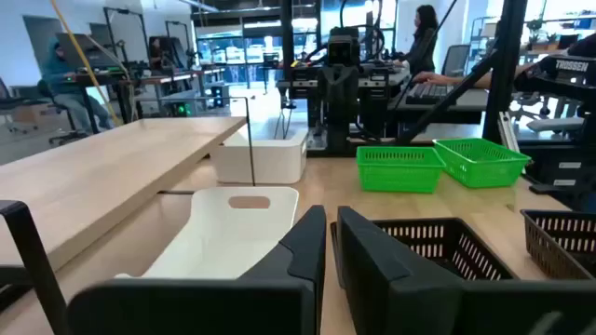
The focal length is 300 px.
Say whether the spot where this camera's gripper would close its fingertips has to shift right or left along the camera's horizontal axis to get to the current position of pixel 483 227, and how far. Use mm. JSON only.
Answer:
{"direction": "right", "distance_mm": 252}

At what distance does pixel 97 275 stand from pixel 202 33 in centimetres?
410.2

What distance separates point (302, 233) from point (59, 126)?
16.076 feet

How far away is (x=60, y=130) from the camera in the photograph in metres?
3.84

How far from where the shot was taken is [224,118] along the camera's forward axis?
49.8 centimetres

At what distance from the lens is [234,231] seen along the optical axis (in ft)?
1.45

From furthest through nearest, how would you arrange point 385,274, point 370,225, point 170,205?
1. point 170,205
2. point 370,225
3. point 385,274

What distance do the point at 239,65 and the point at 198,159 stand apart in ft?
12.43

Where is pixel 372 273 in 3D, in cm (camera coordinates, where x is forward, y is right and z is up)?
(6.7, 1.6, -2.3)

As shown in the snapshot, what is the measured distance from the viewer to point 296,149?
1.903 feet

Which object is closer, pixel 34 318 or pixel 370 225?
pixel 370 225

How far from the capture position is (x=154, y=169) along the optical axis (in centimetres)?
27.8

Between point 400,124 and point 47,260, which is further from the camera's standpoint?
point 400,124

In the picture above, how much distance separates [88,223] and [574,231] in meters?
0.49

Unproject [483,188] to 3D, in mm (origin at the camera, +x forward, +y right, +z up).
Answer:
(549, 337, -33)

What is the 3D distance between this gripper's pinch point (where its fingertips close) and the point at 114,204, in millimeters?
178

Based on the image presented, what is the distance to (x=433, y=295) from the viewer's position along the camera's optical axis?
0.04 meters

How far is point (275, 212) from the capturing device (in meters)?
0.43

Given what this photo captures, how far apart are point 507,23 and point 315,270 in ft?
2.46

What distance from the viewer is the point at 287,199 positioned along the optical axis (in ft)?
1.41

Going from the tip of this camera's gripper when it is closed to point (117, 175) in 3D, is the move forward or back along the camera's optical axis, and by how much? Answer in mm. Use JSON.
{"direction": "forward", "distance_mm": 159}

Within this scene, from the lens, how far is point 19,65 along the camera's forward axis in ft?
11.94

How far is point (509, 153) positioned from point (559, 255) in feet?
1.11

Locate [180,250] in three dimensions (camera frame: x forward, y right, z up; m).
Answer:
(0.341, -0.136, -0.091)

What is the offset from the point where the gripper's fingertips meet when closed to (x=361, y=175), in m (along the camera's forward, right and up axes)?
(0.450, 0.104, 0.010)

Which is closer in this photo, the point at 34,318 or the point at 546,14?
the point at 34,318

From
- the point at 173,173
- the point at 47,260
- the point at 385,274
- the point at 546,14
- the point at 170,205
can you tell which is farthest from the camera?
the point at 546,14
